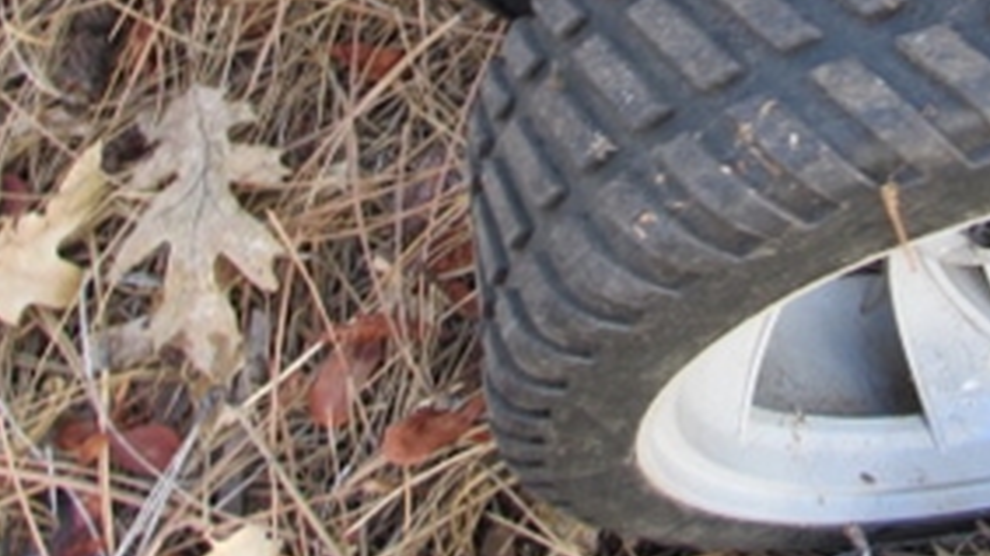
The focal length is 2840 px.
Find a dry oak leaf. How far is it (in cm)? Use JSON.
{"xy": [201, 225], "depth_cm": 77.2}
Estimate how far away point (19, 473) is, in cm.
75.7
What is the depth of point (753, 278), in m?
0.563
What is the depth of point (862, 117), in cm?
54.2
